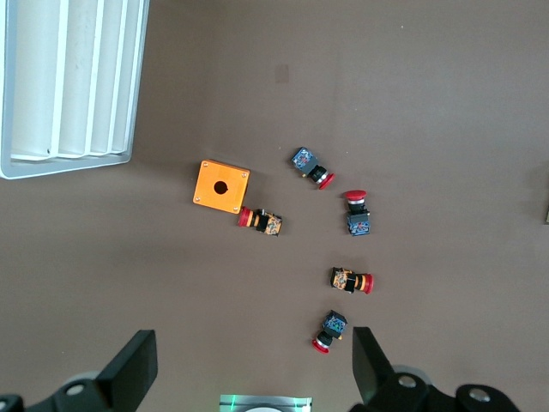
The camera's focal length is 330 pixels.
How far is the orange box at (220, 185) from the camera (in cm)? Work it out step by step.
Physical span ≈ 7.9 cm
Opposite edges: (197, 180), (244, 192)
Span in the image = sqrt((244 - 197)^2 + (192 - 180)^2) = 49 px
Distance from the camera = focal length * physical span / span in the image = 330 * 7.9 / 49 = 53.2 cm
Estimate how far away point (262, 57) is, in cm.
56.1
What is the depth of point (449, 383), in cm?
69.9
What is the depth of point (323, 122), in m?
0.58
